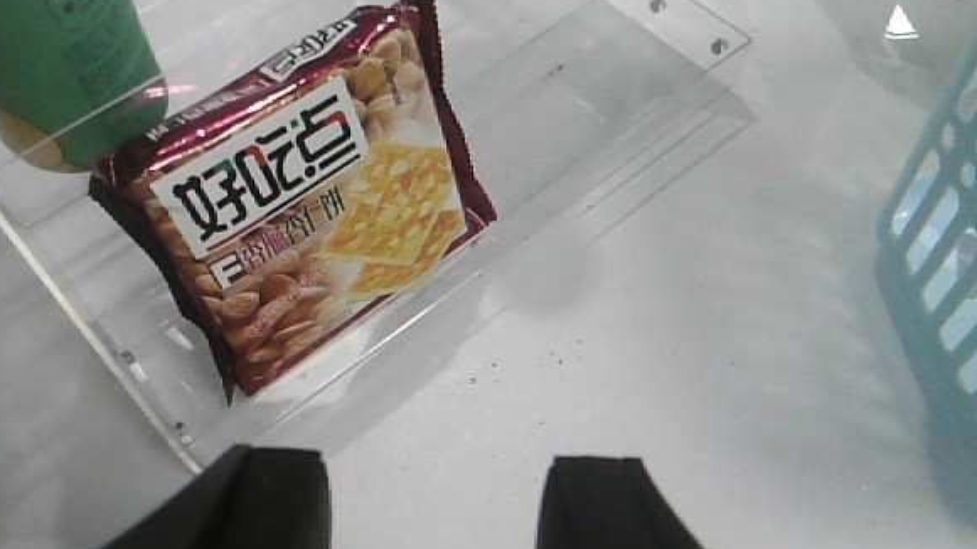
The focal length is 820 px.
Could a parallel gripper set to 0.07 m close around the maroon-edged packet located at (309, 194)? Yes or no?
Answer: no
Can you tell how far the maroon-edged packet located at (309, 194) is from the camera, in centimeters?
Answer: 31.7 cm
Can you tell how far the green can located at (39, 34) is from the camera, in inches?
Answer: 10.3 in
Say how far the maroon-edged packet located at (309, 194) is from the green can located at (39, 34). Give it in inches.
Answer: 4.0 in
